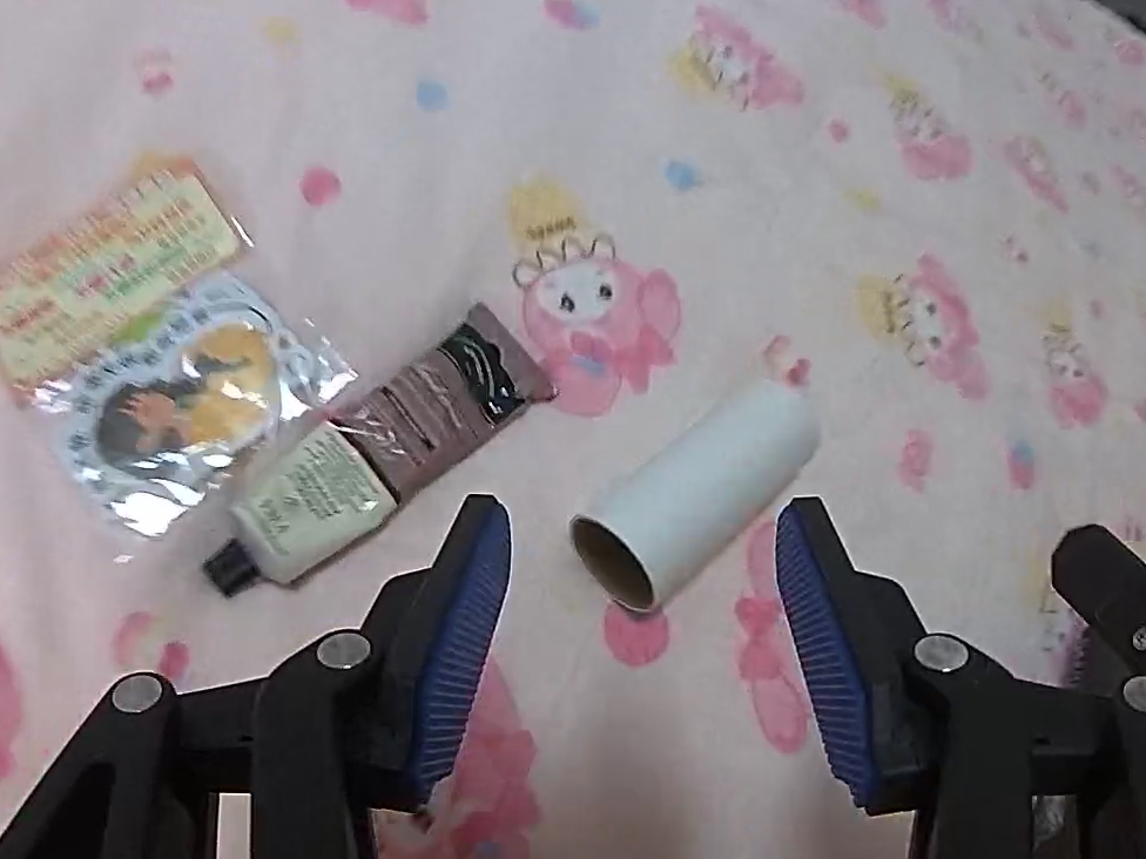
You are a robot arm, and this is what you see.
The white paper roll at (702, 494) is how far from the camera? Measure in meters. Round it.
0.24 meters
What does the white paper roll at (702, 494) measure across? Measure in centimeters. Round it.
4 centimeters
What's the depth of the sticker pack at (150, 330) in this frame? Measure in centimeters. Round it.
21 centimeters
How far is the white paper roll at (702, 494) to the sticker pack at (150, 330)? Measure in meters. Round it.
0.20 meters
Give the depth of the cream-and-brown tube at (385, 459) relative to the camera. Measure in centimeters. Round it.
23 centimeters
